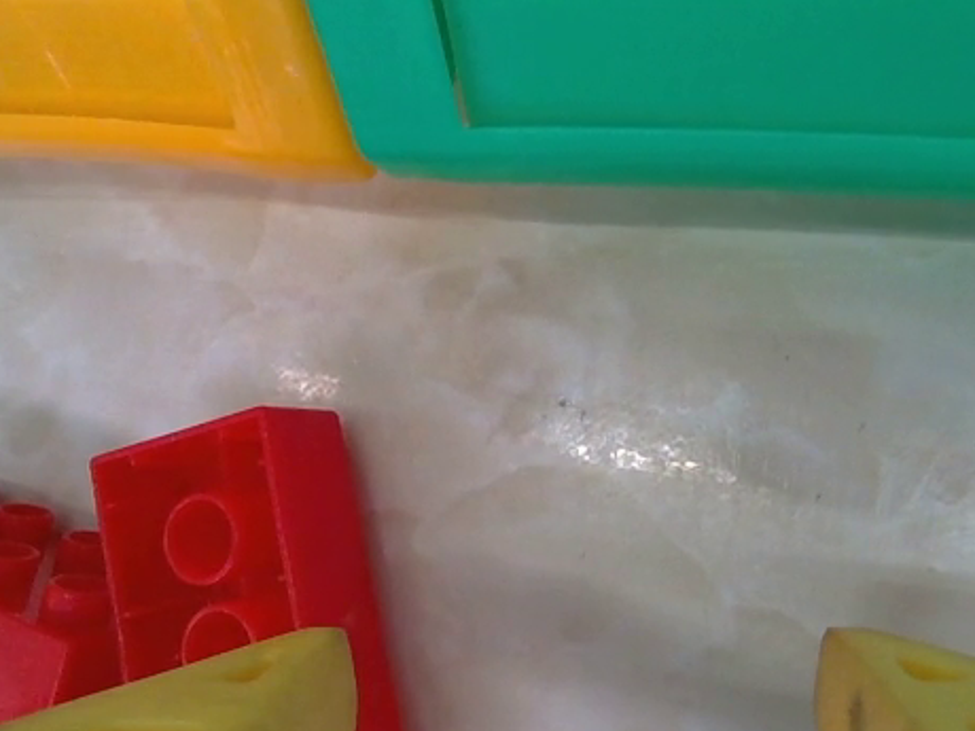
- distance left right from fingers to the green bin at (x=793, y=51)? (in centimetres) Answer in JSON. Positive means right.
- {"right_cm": 2.1}
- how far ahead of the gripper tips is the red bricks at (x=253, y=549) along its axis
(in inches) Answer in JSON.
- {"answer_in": 1.1}
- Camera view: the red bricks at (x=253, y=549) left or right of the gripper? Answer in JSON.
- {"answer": "left"}
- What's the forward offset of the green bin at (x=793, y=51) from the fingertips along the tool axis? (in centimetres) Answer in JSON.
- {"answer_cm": 2.0}
